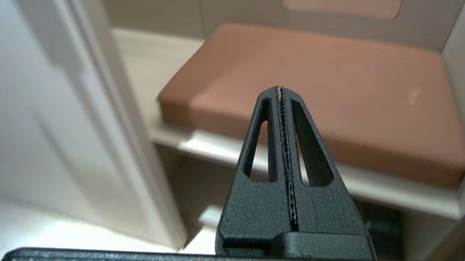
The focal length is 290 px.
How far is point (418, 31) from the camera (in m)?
0.81
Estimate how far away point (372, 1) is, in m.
0.80
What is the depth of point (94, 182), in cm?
72.8
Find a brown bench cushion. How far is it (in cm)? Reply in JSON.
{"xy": [370, 84], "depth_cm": 69.8}
